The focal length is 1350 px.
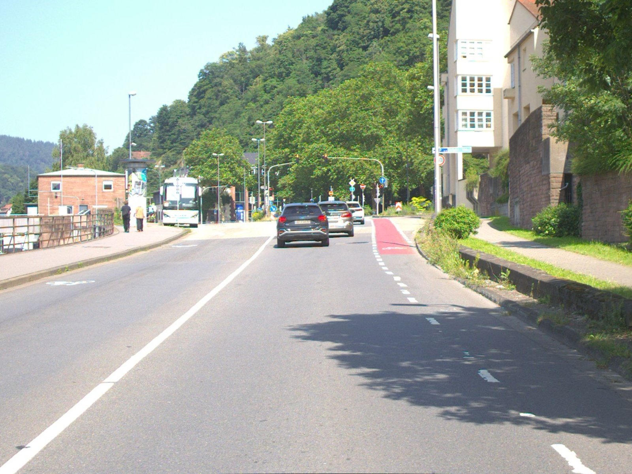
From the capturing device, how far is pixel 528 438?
874 centimetres

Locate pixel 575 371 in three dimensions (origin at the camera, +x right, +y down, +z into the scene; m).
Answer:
(2.35, 1.21, 12.27)

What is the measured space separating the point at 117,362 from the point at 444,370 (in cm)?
321

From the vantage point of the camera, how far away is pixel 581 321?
52.7 feet

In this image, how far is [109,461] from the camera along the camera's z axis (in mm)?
8159

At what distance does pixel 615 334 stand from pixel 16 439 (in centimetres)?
706

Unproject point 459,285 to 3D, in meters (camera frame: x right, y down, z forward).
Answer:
(2.57, 0.87, 24.21)

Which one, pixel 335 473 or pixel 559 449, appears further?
pixel 559 449

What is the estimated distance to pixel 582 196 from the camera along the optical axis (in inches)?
1624

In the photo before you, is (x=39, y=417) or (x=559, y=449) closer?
(x=559, y=449)

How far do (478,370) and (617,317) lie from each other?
11.7ft

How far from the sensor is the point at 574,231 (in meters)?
38.2

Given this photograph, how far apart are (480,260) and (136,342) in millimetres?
13508

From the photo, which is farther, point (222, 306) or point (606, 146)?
point (606, 146)

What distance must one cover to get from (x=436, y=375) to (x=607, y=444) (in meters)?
3.48

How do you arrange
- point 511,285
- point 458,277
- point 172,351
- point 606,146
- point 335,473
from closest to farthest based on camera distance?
point 335,473, point 172,351, point 511,285, point 458,277, point 606,146

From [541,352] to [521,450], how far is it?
5563 millimetres

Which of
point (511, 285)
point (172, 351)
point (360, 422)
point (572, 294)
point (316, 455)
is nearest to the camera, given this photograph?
point (316, 455)

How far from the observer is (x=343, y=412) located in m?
9.92

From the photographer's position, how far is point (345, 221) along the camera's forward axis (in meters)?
56.1

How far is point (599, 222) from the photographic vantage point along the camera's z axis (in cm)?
3759

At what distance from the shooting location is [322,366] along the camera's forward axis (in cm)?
1260

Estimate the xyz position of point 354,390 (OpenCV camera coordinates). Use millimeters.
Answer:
(314, 1231, 10962)
